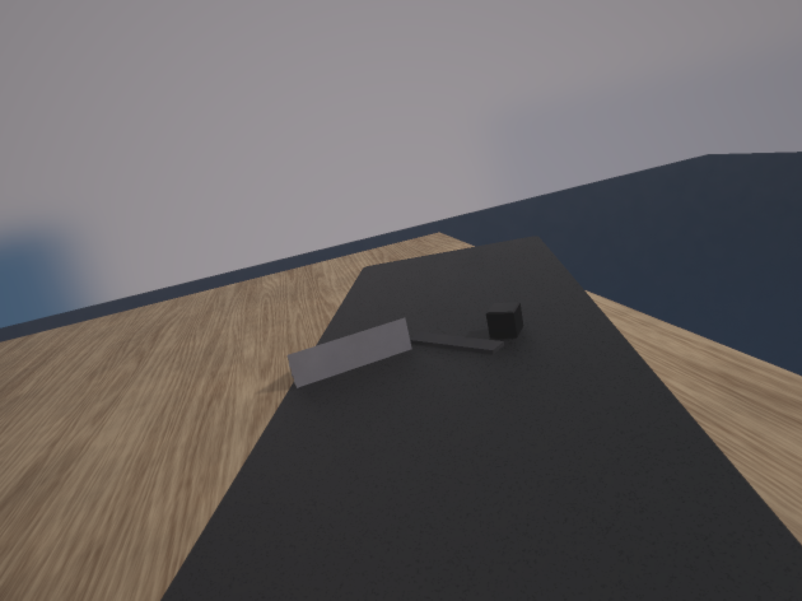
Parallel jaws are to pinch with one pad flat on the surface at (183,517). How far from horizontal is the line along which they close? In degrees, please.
90°
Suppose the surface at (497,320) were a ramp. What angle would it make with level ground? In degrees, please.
89°
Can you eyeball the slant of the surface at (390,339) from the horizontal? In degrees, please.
90°
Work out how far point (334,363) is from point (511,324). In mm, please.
150 millimetres
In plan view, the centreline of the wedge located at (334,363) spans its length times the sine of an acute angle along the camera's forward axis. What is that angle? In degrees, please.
20°
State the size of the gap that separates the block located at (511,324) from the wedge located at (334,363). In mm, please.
68 millimetres
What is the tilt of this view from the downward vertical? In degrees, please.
73°
